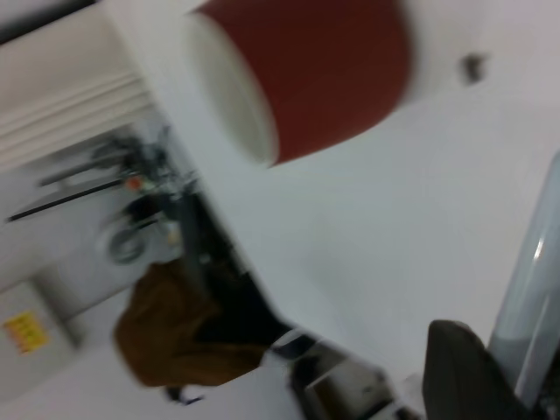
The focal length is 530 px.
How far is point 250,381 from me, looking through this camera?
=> 311.0 cm
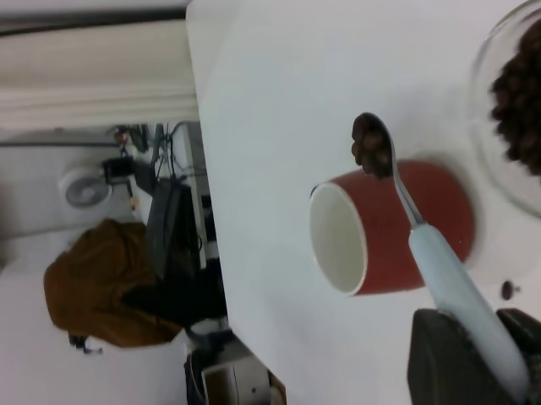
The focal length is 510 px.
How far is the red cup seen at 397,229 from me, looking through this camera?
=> 31.9 cm
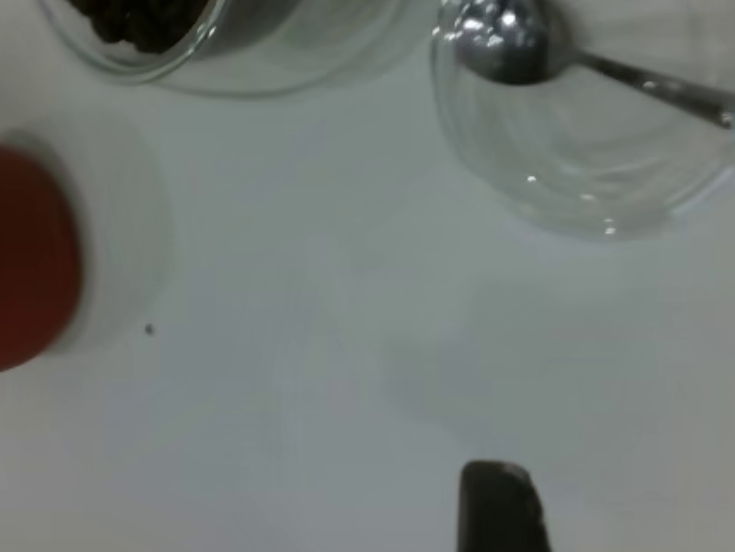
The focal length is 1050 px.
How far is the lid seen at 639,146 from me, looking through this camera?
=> 26.8 cm
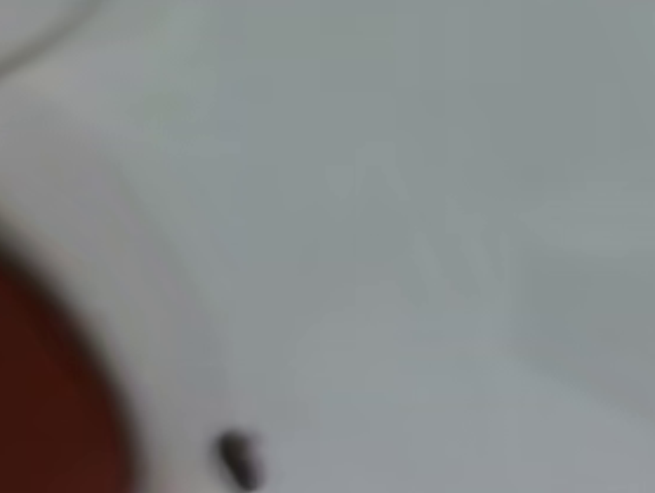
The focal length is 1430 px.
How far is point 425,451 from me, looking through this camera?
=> 24.2 cm
